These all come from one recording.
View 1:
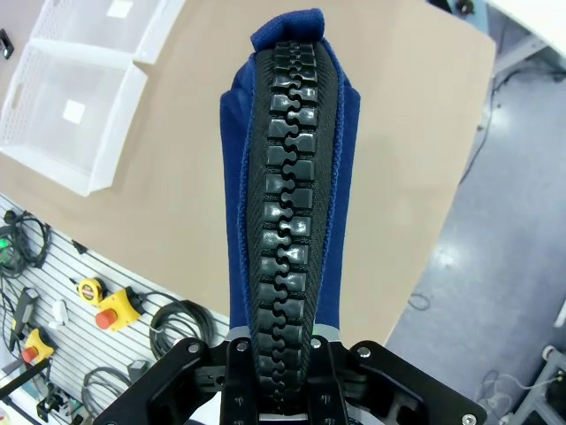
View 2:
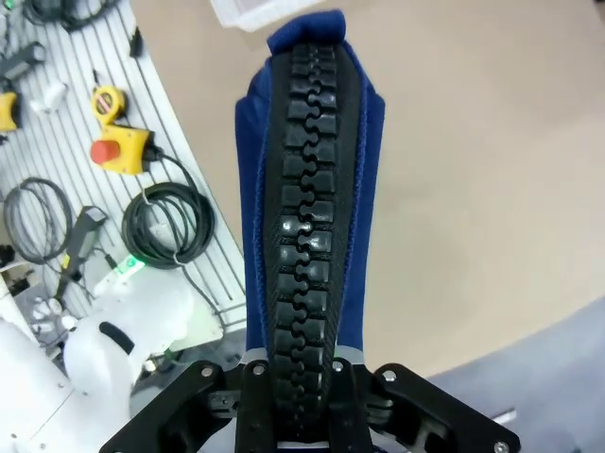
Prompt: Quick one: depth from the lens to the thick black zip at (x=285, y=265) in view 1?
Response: 76 mm.

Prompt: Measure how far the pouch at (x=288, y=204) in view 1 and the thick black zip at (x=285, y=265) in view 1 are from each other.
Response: 15 mm.

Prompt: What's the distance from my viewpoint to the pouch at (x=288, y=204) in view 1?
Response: 74 mm.

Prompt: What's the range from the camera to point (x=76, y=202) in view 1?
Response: 495 mm.

